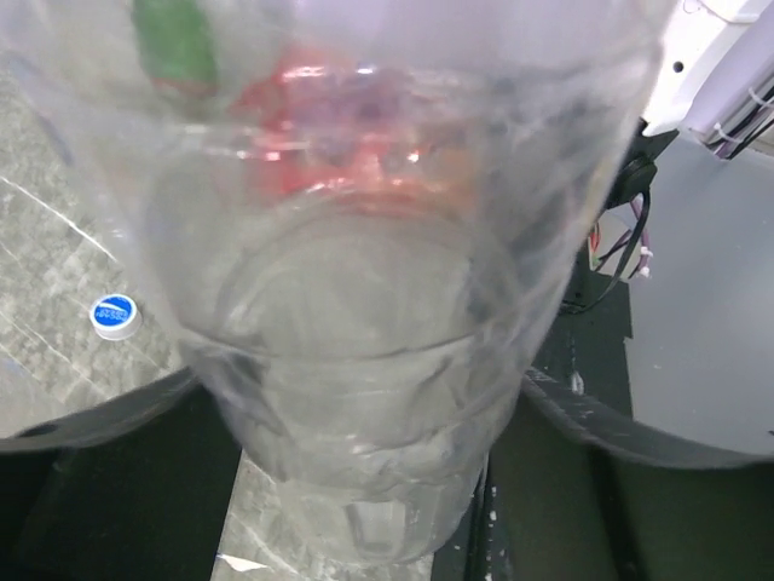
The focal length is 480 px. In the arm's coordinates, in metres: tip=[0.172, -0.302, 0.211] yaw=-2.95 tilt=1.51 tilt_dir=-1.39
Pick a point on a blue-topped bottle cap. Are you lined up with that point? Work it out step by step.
Blue-topped bottle cap: pixel (116, 320)
Where the gripper would land if lowered vertically: (317, 494)
Gap right in the picture ≈ -0.149 m
Gap up in the picture ≈ 0.101 m
Picture right, in the arm's axes = (cos(yaw), sin(yaw)) = (cos(-2.95), sin(-2.95)) = (-0.982, -0.190)
Picture up, in the arm's axes = (-sin(yaw), cos(yaw)) = (0.190, -0.982)
Move = gap right * picture right + gap up * picture up = -0.149 * (-0.982, -0.190) + 0.101 * (0.190, -0.982) = (0.166, -0.071) m
Goal = tip + move = (0.172, -0.302) + (0.166, -0.071) = (0.338, -0.373) m
Length of the move = sqrt(0.166^2 + (-0.071)^2) = 0.181 m
Lined up (within 0.02 m)? 0.181 >= 0.02, so no
